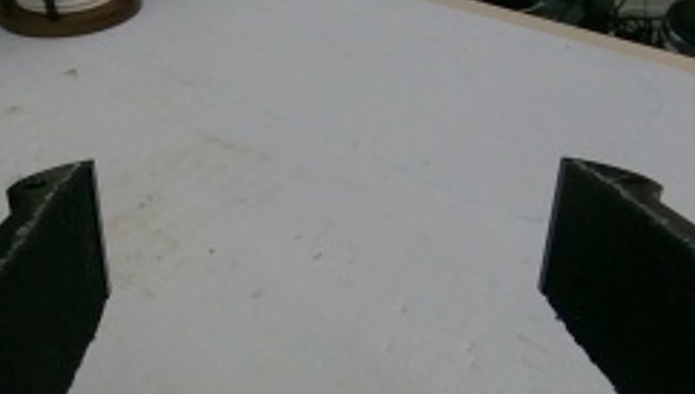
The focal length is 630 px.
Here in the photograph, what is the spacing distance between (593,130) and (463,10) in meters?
0.169

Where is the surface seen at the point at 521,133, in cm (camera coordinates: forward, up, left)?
(34.3, 3.3, -9.0)

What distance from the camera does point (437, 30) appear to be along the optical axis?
1.467 feet

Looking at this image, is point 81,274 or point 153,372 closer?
point 81,274

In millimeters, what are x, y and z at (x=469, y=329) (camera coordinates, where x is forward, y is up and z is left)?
(233, -49, -44)

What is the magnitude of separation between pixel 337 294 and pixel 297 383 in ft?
0.146

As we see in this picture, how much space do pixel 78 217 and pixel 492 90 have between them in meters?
0.317

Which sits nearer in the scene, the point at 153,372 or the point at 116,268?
the point at 153,372

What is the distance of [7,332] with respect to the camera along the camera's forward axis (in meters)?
0.070

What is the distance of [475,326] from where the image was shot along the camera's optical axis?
0.234 meters

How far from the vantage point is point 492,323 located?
9.31 inches

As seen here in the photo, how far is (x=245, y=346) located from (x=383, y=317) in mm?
53

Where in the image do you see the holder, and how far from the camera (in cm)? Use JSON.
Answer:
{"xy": [61, 10], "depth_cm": 41.9}

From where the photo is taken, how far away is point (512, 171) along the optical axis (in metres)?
0.315

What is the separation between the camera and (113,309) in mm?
227

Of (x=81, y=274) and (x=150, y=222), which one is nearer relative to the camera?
(x=81, y=274)

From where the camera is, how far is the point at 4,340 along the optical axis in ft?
0.225

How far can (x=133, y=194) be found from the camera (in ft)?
0.932
